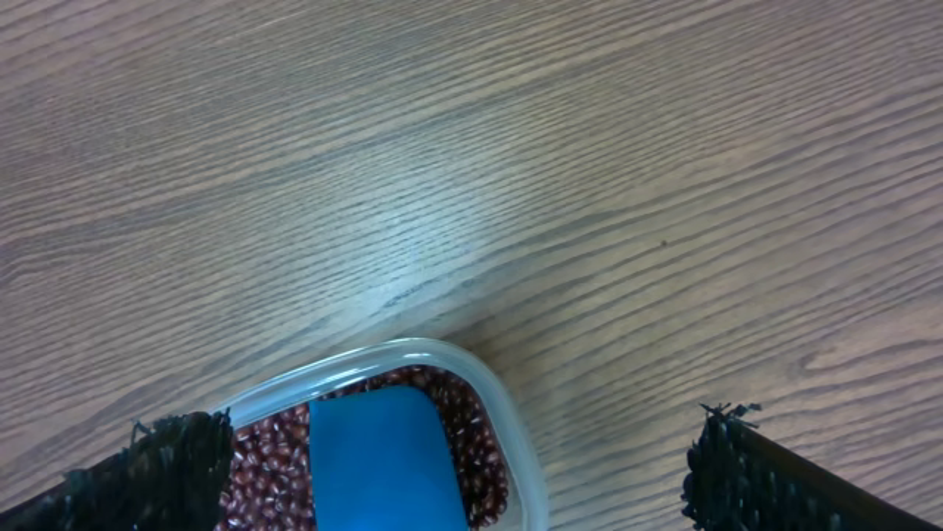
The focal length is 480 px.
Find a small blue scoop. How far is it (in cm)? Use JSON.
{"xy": [380, 459], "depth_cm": 16.6}
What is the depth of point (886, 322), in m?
0.274
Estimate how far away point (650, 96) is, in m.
0.279
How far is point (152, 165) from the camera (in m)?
0.270
